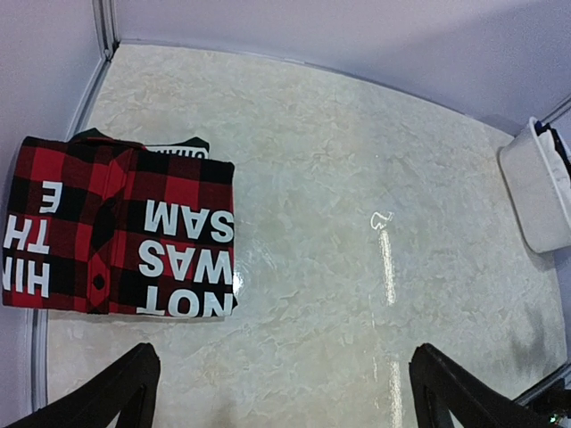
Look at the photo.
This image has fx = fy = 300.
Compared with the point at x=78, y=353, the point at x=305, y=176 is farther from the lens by 0.184 meters.
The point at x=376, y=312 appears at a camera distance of 0.408 meters.
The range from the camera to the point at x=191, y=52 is 0.499 meters.
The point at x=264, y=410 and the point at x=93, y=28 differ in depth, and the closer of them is the point at x=264, y=410.
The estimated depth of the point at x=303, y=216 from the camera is 0.433 meters.
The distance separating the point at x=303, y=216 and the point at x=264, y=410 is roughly 0.269 meters.
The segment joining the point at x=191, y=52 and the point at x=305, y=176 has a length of 0.321 meters.
